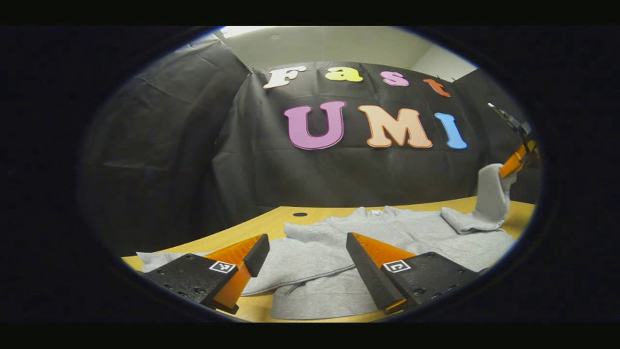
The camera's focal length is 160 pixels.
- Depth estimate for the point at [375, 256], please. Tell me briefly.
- Approximately 9.4 centimetres.
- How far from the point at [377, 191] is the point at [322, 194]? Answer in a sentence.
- They're about 26.9 centimetres apart.
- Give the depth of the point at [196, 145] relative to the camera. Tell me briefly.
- Estimated at 62.1 centimetres.
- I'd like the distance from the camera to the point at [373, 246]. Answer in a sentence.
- It's roughly 10.8 centimetres from the lens.
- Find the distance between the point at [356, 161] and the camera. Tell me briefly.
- Estimated at 71.6 centimetres.
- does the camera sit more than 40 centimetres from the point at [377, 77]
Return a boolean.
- true
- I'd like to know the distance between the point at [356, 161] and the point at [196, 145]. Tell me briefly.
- 81.8 centimetres
